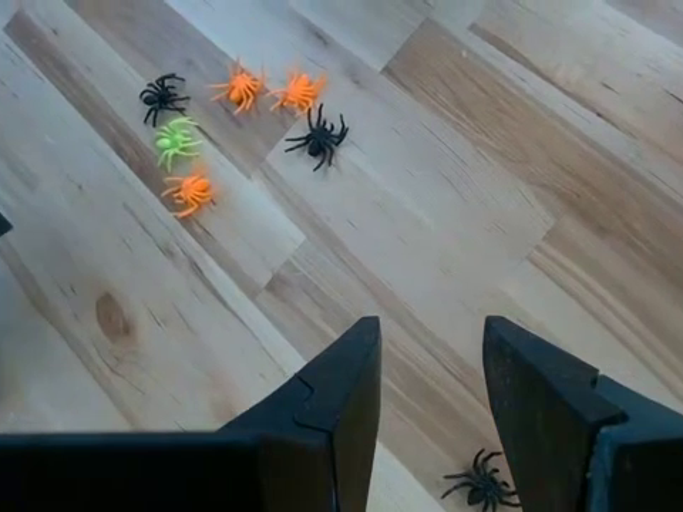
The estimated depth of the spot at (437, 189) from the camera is 22.0 cm.
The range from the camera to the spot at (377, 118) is 23.7 cm.
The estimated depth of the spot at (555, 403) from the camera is 6.6 cm.
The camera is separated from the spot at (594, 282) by 18.8 cm.
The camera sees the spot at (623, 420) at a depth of 5.7 cm.
